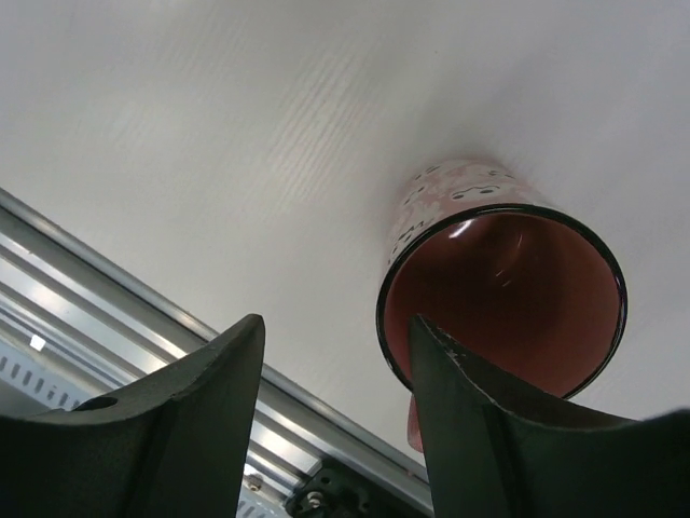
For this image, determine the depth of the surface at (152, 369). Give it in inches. About 12.9 in.
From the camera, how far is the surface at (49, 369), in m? About 0.340 m.
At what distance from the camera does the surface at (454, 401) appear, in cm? About 8.7 cm.
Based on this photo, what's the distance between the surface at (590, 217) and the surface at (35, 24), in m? About 0.343 m.
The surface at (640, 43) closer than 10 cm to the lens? No.
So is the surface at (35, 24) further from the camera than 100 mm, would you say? Yes.
